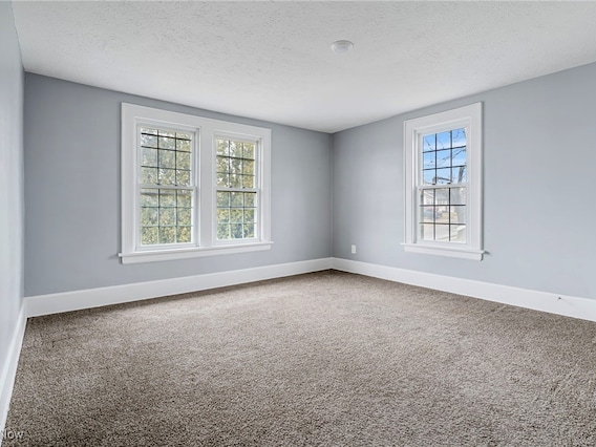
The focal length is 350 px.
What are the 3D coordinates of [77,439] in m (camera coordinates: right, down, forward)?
(-1.02, 0.99, 1.61)

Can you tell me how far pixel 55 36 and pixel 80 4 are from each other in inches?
24.4

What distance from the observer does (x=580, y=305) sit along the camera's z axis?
131 inches

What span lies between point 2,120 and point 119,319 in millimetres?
2054

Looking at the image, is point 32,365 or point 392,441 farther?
point 32,365

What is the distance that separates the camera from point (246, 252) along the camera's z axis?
5097 mm

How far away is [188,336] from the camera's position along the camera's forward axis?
2931mm

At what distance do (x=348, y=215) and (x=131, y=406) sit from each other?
14.7 feet

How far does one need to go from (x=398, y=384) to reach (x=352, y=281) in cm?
296

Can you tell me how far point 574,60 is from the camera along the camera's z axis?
317 cm

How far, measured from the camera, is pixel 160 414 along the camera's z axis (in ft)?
5.91

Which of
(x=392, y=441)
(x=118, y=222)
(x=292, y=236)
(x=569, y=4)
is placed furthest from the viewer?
(x=292, y=236)

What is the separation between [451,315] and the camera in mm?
3457

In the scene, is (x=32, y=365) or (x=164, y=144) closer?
(x=32, y=365)

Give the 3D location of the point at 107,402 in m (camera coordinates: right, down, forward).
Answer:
(-1.04, 0.98, 1.92)

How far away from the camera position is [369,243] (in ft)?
17.9

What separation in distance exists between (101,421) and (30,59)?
3175 mm

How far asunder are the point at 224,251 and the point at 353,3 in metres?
3.44

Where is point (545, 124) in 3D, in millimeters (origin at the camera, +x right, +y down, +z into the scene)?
(2525, -1013, 3541)

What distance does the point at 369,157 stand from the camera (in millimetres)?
5431

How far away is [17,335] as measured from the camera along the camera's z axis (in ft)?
8.58

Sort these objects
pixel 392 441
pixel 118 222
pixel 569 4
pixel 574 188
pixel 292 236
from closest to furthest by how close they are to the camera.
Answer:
1. pixel 392 441
2. pixel 569 4
3. pixel 574 188
4. pixel 118 222
5. pixel 292 236

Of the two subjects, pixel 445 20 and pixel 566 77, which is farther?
pixel 566 77
